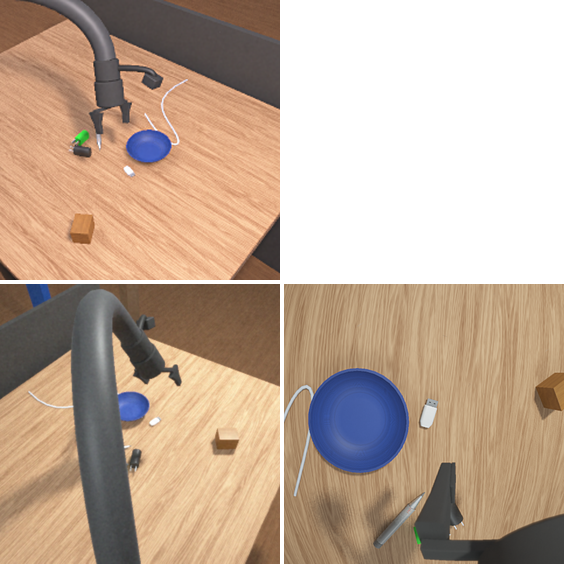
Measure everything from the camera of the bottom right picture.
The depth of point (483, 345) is 0.270m.
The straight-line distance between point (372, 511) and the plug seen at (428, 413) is 0.167m.
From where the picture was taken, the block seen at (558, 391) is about 0.256m away.
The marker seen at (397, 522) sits 0.286m from the camera.
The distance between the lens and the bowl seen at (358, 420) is 0.259m.
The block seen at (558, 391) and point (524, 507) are 0.224m apart.
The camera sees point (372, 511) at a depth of 0.290m.
